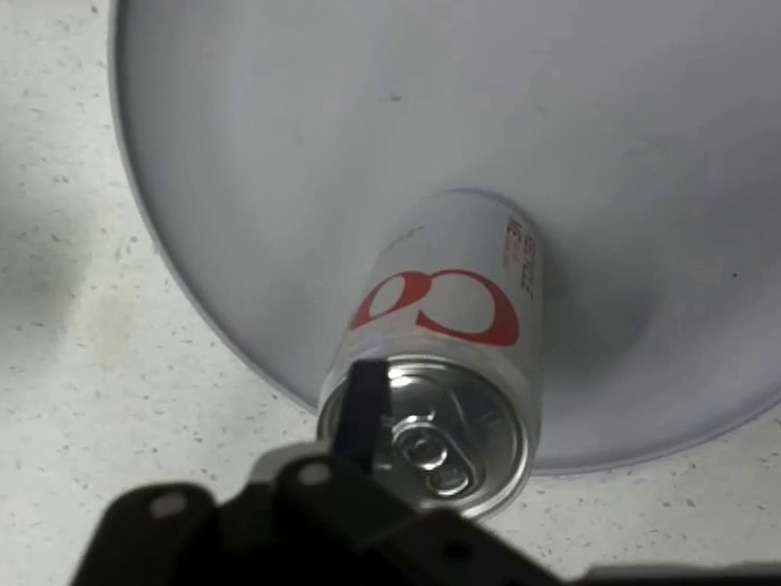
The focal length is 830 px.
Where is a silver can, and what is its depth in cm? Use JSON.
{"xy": [448, 313], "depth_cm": 20.3}
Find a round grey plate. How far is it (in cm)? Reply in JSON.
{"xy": [664, 64], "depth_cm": 25.4}
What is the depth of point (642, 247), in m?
0.28
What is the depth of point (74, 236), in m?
0.30
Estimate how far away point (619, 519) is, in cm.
33.6
